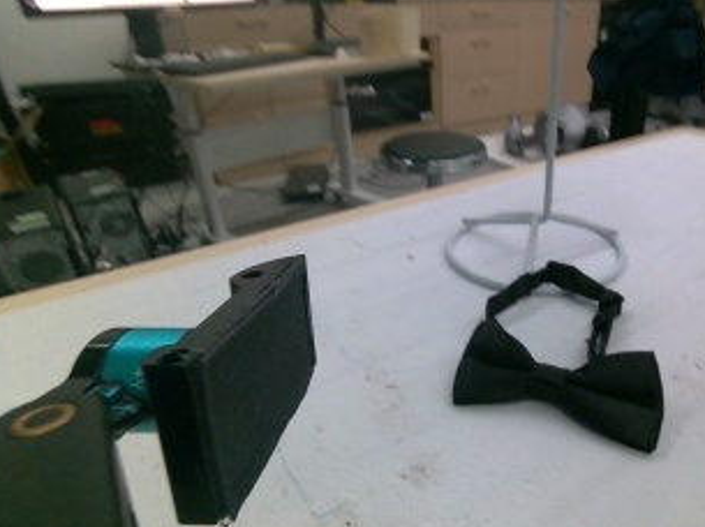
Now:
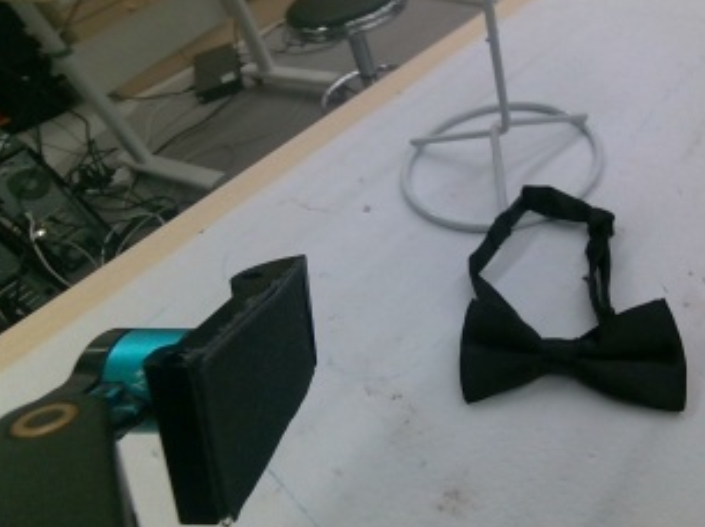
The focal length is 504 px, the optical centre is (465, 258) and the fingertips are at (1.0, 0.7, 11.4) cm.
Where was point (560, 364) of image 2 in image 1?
[548, 385]
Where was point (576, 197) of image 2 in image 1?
[594, 280]
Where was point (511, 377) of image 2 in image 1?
[500, 389]
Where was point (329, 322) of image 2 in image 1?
[350, 324]
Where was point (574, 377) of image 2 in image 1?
[558, 406]
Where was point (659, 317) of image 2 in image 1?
[646, 366]
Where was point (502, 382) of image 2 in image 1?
[491, 392]
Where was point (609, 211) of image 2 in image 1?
[620, 294]
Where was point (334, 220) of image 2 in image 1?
[379, 258]
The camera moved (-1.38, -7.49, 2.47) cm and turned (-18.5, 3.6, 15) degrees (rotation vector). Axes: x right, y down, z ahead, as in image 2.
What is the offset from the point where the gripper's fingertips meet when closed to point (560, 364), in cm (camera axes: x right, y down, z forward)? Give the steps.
Same point in image 1: (548, 385)
Lens distortion: small
With the camera's turn undone = (548, 385) rotated by (18.5, -3.6, -15) degrees = (523, 200)
Shift in y = 200 − 364 = -164 px
Pixels from centre = 200 − 258 = -58 px
Depth = (focal length × move down − pixels from centre × move ahead) / shift = (504 × (-7.49) − (-58) × 2.47) / (-164) = (-3774.96 − (-143.26)) / (-164) = -3631.7 / (-164) = 22.1 cm
Right of the camera = (x − centre x) × depth / focal length = (560 − 465) × 22.1 / 504 = 4.2 cm
Down from the camera = (y − centre y) × depth / focal length = (364 − 258) × 22.1 / 504 = 4.6 cm
From the fingertips = (right, down, depth) − fingertips = (4.2, 4.6, 22.1) − (1.0, 0.7, 11.4) = (3.2, 3.9, 10.7) cm
Is that point where the fingertips would close? no
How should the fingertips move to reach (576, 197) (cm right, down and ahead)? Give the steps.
Same point in image 1: (594, 280)
Lens distortion: small
With the camera's turn undone = (594, 280) rotated by (18.5, -3.6, -15) degrees = (546, 84)
Shift in y = 84 − 197 = -113 px
Pixels from centre = 84 − 258 = -174 px
Depth = (focal length × move down − pixels from centre × move ahead) / shift = (504 × (-7.49) − (-174) × 2.47) / (-113) = (-3774.96 − (-429.78)) / (-113) = -3345.18 / (-113) = 29.6 cm
Right of the camera = (x − centre x) × depth / focal length = (576 − 465) × 29.6 / 504 = 6.5 cm
Down from the camera = (y − centre y) × depth / focal length = (197 − 258) × 29.6 / 504 = -3.6 cm
From the fingertips = (right, down, depth) − fingertips = (6.5, -3.6, 29.6) − (1.0, 0.7, 11.4) = (5.5, -4.3, 18.2) cm
Is that point where the fingertips would close? no
